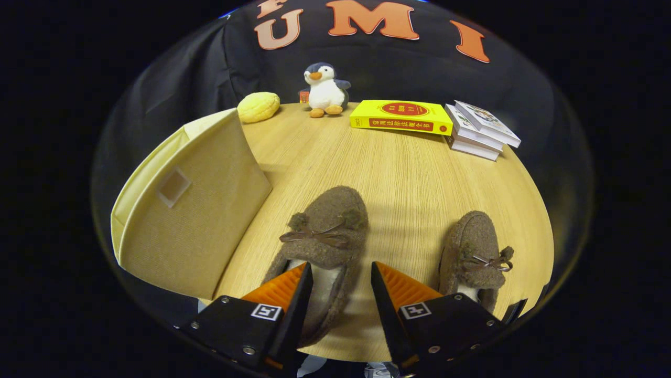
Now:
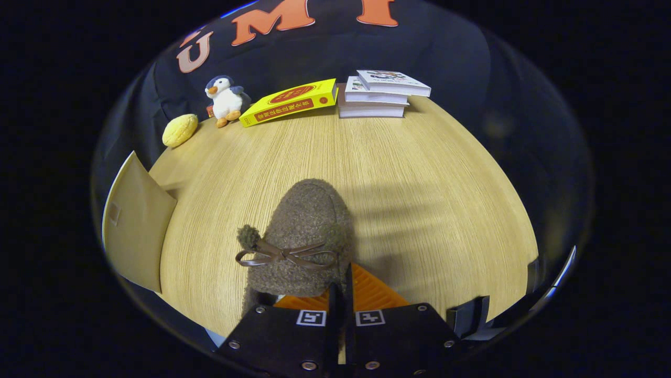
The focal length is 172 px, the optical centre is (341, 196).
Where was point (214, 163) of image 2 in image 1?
[324, 157]
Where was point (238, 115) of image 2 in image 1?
[339, 111]
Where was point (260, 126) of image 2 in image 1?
[372, 131]
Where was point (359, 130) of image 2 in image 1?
[470, 166]
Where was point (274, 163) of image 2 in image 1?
[409, 179]
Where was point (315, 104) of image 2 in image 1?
[435, 129]
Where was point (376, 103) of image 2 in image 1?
[480, 143]
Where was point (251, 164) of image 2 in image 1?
[381, 173]
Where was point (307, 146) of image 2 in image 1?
[435, 171]
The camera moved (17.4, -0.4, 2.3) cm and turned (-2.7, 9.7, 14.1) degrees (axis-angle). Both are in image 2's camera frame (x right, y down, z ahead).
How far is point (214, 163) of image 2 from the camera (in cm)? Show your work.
In image 1: (324, 157)
Lens distortion: too large to triangulate
Estimated depth ≈ 31.1 cm
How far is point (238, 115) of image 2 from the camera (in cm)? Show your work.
In image 1: (339, 111)
Lens distortion: too large to triangulate
Estimated depth ≈ 43.0 cm
